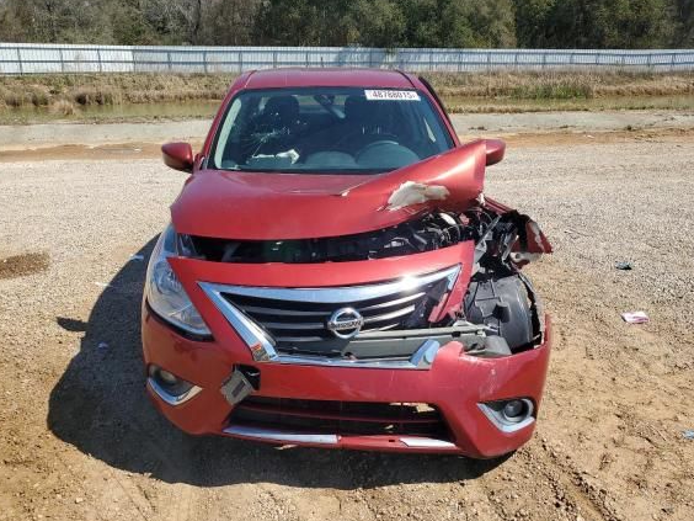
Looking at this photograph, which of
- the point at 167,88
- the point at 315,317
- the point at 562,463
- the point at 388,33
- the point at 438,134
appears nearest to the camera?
the point at 315,317

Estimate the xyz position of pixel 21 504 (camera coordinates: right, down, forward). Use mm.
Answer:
(-1412, 1058, 2812)

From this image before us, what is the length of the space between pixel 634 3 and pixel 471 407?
56.3 m

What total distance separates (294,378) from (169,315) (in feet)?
2.17

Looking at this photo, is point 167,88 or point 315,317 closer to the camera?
point 315,317

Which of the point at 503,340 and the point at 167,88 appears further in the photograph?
the point at 167,88

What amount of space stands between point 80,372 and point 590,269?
14.2 ft

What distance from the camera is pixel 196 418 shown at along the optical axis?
110 inches

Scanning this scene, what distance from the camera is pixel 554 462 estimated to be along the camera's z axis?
10.3ft

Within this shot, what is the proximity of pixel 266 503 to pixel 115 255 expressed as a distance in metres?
3.94

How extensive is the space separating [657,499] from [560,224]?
4829 mm

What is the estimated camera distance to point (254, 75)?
5023 millimetres

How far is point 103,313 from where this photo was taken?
4.77 metres

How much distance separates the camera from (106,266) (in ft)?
19.1

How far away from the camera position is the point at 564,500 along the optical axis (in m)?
2.87

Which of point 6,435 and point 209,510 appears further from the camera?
point 6,435

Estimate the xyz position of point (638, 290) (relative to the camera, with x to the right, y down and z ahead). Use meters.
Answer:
(2.44, 0.25, 5.34)

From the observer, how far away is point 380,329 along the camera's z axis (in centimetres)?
268

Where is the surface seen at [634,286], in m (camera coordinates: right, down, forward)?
(2.45, 0.22, 5.42)

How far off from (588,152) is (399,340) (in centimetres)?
1181

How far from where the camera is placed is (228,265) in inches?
110

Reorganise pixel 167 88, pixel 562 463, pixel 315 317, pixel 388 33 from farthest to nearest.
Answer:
pixel 388 33
pixel 167 88
pixel 562 463
pixel 315 317

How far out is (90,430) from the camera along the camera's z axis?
3354mm
